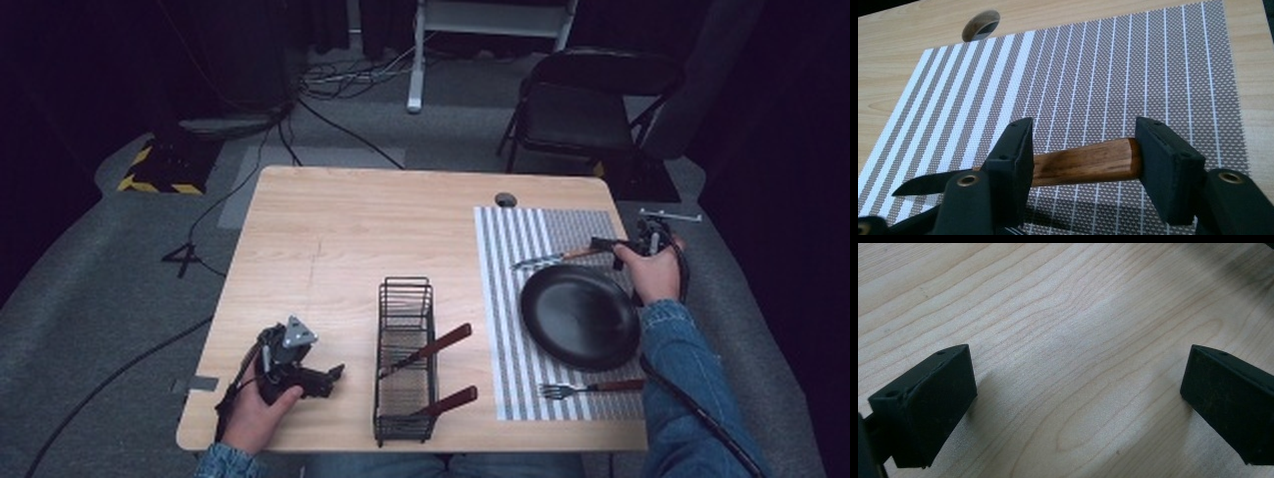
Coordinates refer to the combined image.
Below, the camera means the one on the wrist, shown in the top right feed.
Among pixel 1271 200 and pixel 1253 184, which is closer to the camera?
pixel 1253 184

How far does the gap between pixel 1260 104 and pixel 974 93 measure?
0.210m

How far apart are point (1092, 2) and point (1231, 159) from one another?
0.170 metres

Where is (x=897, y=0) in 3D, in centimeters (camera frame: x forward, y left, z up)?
(133.6, 95.1, 66.0)

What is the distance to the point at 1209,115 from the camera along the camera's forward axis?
139mm

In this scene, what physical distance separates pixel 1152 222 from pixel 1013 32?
20.7cm

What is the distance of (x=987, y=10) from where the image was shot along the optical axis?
278 millimetres

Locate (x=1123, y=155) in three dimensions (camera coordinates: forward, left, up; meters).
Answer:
(0.091, -0.022, -0.014)

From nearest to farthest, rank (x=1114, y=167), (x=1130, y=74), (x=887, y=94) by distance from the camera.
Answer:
(x=1114, y=167)
(x=1130, y=74)
(x=887, y=94)

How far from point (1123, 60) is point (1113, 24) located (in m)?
0.039

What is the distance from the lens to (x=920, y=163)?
20.2 cm

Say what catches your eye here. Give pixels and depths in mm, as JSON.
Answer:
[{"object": "striped placemat", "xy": [1117, 80], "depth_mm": 172}]

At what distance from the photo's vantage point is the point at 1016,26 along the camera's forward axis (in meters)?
0.244

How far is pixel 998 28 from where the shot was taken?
0.828ft

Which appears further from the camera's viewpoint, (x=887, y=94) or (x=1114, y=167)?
(x=887, y=94)

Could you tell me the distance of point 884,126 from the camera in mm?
244

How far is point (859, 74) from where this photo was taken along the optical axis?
1.034 feet

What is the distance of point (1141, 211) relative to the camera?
12.9cm
